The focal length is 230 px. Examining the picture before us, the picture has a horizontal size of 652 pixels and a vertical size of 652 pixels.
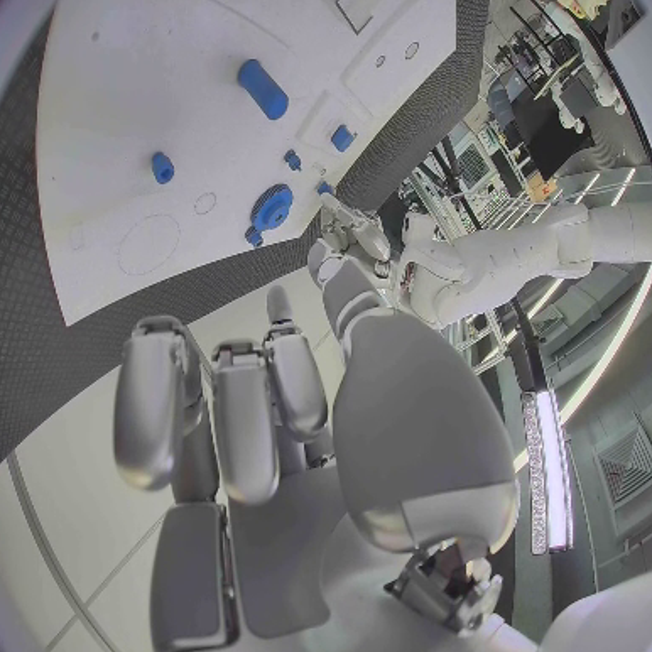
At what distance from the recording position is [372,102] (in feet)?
0.756

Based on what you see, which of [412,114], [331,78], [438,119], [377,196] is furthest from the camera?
[377,196]

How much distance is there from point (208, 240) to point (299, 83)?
0.559 feet

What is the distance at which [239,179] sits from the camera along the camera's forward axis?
20.9 cm

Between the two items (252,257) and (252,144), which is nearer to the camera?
(252,144)

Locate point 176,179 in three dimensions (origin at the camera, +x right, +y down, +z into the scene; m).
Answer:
(-0.123, -0.095, 0.149)

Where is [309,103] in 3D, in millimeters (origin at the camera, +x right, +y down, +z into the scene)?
(-19, -176, 185)

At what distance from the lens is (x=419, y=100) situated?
0.293 m

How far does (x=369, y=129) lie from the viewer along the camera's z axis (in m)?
0.281

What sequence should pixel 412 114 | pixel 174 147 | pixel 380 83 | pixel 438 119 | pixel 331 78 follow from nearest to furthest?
pixel 174 147 < pixel 331 78 < pixel 380 83 < pixel 412 114 < pixel 438 119

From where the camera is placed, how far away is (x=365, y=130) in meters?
0.279

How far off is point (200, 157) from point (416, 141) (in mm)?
477

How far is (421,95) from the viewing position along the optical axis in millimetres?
282

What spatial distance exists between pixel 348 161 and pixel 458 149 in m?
2.653

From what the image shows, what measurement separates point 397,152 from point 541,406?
25.91 inches

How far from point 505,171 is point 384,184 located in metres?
4.300

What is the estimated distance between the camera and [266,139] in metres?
0.189

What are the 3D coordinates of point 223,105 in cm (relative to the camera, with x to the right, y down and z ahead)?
(-7.7, -12.8, 12.9)

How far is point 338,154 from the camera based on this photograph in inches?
11.46

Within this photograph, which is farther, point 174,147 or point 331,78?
point 331,78

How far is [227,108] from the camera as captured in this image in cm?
13.3

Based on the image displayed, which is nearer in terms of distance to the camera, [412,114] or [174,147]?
[174,147]

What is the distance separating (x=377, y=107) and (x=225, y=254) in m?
0.262
